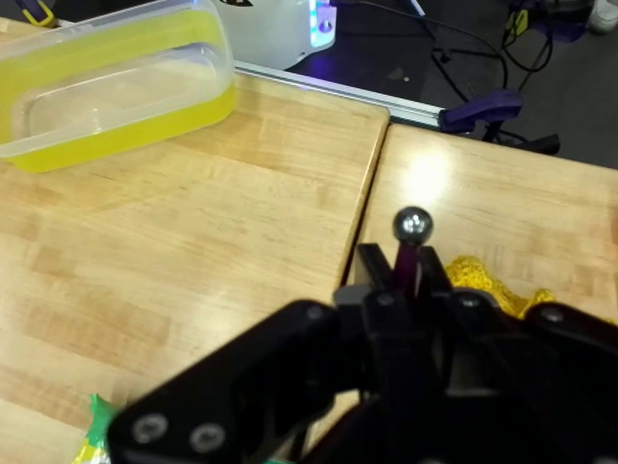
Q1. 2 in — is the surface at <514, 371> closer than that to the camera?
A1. nope

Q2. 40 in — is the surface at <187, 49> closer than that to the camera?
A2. yep

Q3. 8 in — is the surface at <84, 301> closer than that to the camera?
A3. nope

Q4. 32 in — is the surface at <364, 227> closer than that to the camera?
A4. yep

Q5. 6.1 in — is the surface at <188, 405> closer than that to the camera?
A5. yep

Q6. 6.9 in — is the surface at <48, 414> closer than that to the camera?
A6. nope

